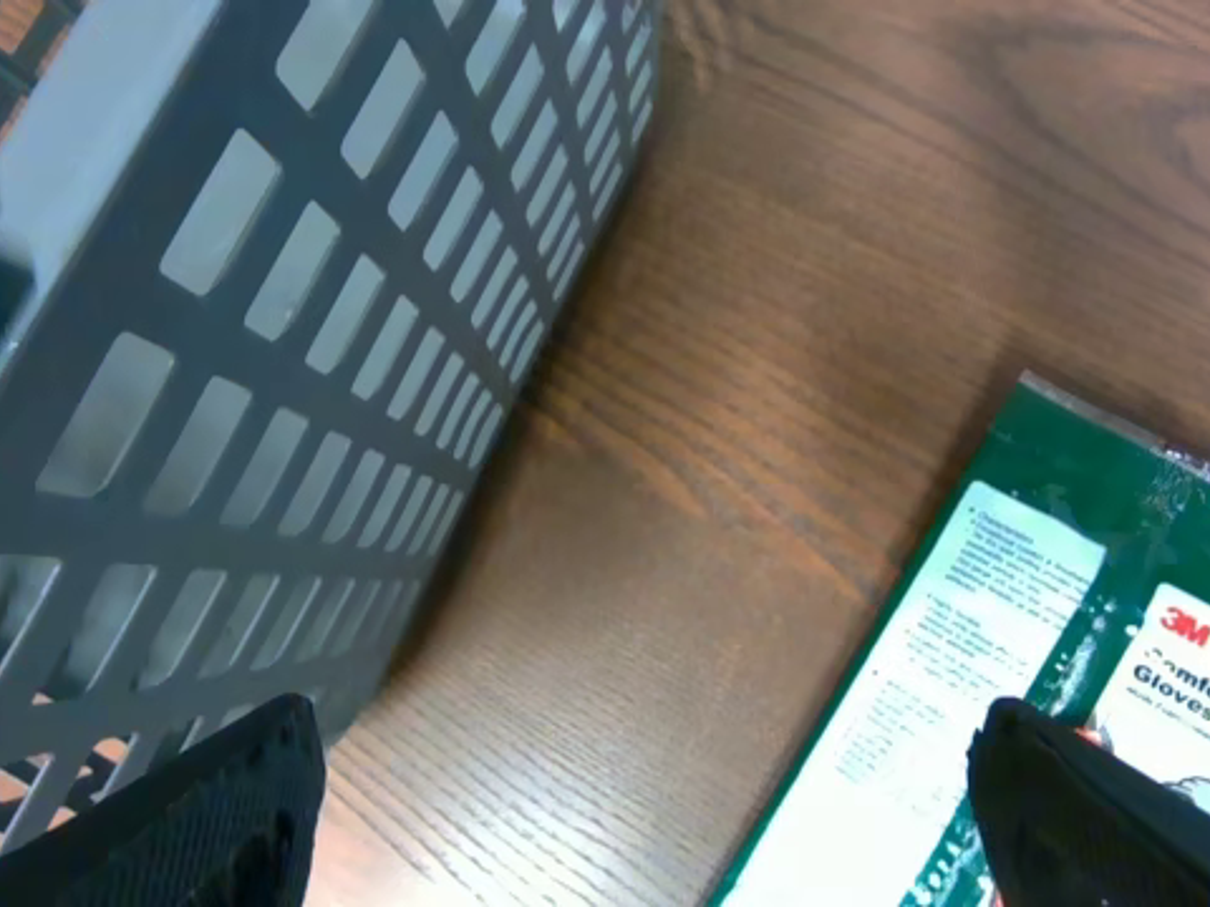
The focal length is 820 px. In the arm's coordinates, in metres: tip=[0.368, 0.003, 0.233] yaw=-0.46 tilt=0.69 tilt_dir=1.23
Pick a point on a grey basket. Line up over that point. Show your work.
Grey basket: at (306, 180)
Spot straight below the gripper: (693, 675)
Gap right in the image ≈ -0.065 m
Gap up in the image ≈ 0.096 m
Image right, in the arm's axes = (cos(yaw), sin(yaw)) = (cos(-0.46), sin(-0.46)) = (0.896, -0.444)
Image up, in the arm's axes = (-sin(yaw), cos(yaw)) = (0.444, 0.896)
Move = gap right × image right + gap up × image up = -0.065 × (0.896, -0.444) + 0.096 × (0.444, 0.896) = (-0.016, 0.115) m
New position = tip + move = (0.368, 0.003) + (-0.016, 0.115) = (0.352, 0.118) m
Distance to move = √((-0.016)² + 0.115²) = 0.116 m
Lined up to begin with (within 0.02 m)? 0.116 ≥ 0.02, so no
